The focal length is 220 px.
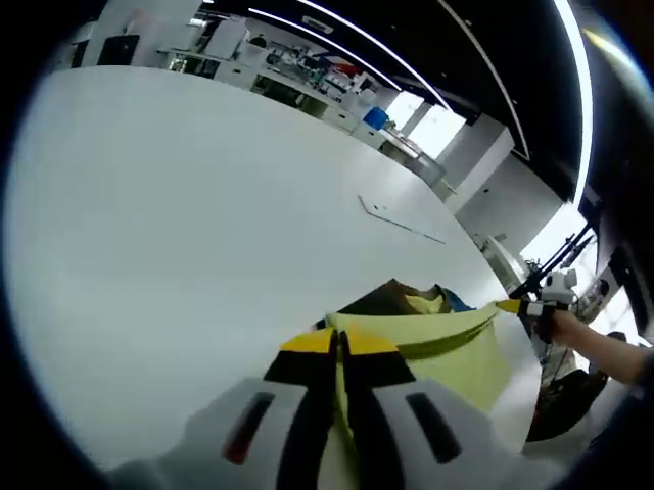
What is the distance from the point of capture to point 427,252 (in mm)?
407

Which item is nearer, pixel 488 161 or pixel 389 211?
pixel 389 211

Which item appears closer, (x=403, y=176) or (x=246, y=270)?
(x=246, y=270)

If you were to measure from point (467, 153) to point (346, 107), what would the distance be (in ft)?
10.31

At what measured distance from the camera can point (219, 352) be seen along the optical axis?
10.8cm

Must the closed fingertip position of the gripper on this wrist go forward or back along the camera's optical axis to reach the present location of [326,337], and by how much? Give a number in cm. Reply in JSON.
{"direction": "back", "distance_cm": 1.9}

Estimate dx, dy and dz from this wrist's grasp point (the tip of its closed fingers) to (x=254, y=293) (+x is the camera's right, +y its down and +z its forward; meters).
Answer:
(-0.061, -0.008, 0.031)

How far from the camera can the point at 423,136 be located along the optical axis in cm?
554.1

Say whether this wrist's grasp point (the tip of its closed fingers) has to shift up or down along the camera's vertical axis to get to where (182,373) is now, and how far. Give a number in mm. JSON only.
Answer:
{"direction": "down", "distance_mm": 29}

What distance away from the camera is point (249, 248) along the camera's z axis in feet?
0.60

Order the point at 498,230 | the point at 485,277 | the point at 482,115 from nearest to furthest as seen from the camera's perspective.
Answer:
the point at 485,277 → the point at 482,115 → the point at 498,230

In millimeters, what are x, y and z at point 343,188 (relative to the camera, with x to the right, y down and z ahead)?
(14, -94, 395)

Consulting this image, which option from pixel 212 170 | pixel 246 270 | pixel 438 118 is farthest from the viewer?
pixel 438 118

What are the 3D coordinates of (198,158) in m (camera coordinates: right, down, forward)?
(-0.178, -0.104, 0.223)

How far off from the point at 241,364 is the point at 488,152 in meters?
4.93

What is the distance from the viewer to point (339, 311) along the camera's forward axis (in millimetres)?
185

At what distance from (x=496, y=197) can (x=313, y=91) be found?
475.5cm

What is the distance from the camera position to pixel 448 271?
0.41 metres

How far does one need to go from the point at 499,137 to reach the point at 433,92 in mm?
2486

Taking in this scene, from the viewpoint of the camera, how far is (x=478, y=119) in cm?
350.6

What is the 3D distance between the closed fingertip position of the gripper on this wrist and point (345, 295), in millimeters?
85

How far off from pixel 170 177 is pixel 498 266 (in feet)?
9.49

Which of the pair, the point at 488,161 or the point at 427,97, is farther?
the point at 427,97

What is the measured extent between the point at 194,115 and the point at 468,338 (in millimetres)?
576

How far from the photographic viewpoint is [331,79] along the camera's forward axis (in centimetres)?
506.8

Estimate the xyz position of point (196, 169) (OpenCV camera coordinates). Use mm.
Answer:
(-166, -82, 207)

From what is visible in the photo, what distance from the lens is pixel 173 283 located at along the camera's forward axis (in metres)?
0.12
